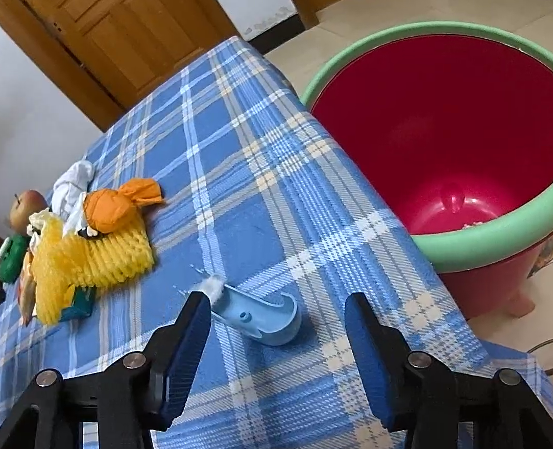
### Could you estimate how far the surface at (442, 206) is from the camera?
about 40.3 cm

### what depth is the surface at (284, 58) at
about 151.0 cm

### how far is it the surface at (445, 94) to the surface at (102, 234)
about 35.4 cm

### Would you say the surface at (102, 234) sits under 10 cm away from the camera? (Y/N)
N

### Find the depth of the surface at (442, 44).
about 23.8 cm

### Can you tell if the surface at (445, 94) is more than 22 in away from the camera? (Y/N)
N

